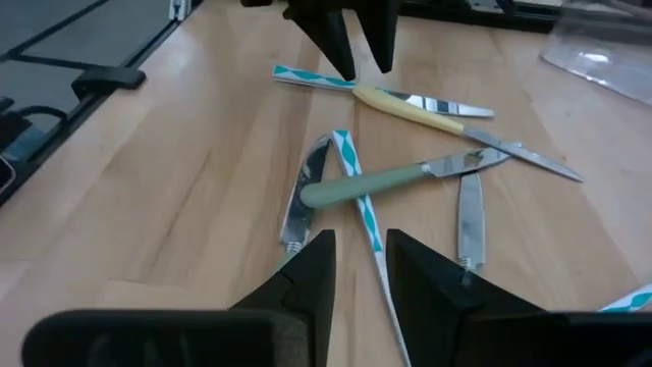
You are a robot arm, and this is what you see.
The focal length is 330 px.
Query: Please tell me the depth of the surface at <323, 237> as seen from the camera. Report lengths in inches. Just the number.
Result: 3.9
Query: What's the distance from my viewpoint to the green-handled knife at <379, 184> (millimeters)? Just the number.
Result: 233
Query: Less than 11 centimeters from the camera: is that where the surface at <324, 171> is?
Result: no
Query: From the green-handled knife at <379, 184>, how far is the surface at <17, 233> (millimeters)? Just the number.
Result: 229
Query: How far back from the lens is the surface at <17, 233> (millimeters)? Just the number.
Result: 198
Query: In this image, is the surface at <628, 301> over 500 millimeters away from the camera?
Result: no
